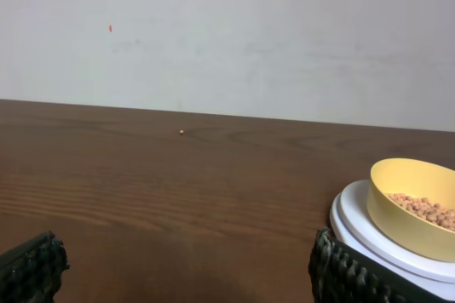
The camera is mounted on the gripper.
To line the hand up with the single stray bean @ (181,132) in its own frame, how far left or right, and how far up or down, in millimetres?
left: 17 / down: 124
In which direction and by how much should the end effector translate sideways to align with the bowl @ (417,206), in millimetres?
right: 244
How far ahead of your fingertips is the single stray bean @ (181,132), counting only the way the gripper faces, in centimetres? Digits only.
42.2
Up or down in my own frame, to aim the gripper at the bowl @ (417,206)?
down
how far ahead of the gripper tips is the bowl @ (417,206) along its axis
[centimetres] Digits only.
17.0
